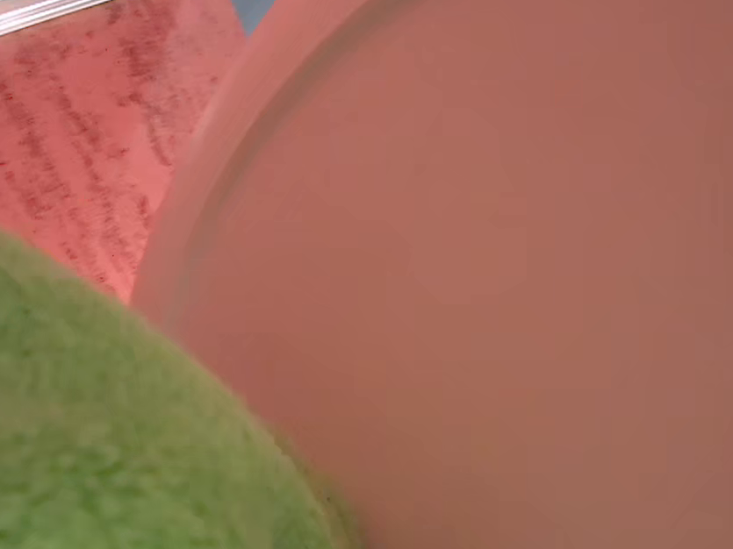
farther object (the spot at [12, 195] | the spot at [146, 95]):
the spot at [146, 95]
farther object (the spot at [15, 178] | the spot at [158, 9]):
the spot at [158, 9]
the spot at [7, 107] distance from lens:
580mm
